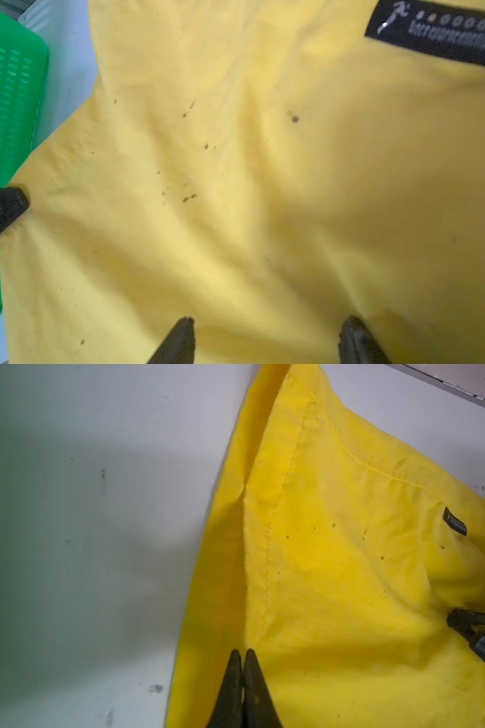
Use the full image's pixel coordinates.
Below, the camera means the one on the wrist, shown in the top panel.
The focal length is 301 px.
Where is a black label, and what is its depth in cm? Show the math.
Location: (443, 27)
Opposite edges: (438, 57), (447, 5)
Apparent size = sqrt((447 - 438)**2 + (57 - 5)**2) = 53 px
Actual size ~ 1.5 cm
Depth = focal length * actual size / apparent size = 301 * 1.5 / 53 = 8.5 cm
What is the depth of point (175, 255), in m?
0.14
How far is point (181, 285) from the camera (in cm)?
13.7
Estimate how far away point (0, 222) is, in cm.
19.3
